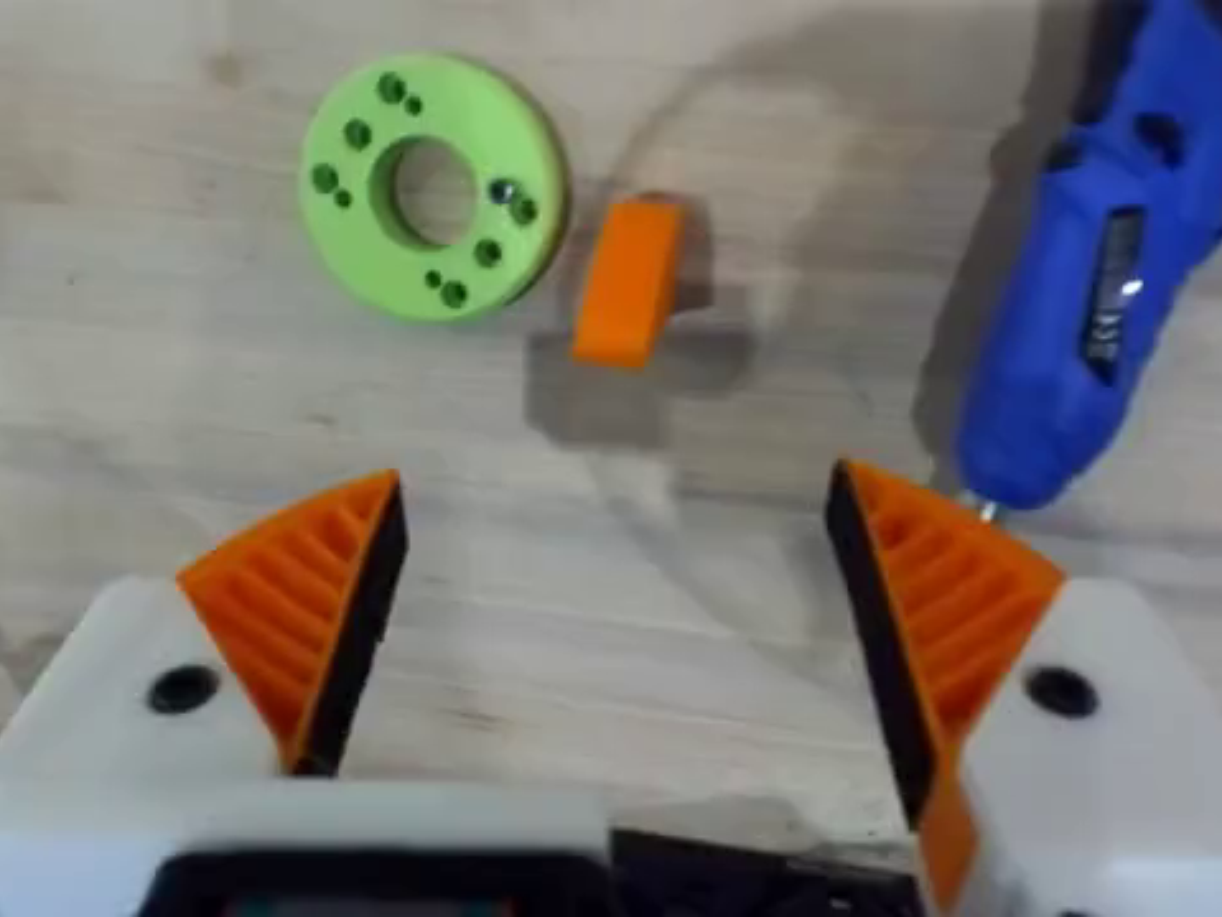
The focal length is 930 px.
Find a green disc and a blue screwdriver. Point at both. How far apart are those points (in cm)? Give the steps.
Green disc: pixel (421, 98), depth ≈ 30.1 cm
Blue screwdriver: pixel (1190, 54), depth ≈ 24.9 cm
Offset in the image plane ≈ 21.6 cm
Depth offset = 30.1 − 24.9 = 5.2 cm
Total distance = √(offset in the image plane² + depth offset²) = √(21.6² + 5.2²) = 22.2 cm
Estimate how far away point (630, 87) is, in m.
0.31
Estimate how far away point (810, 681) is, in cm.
36.4
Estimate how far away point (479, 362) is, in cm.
34.6
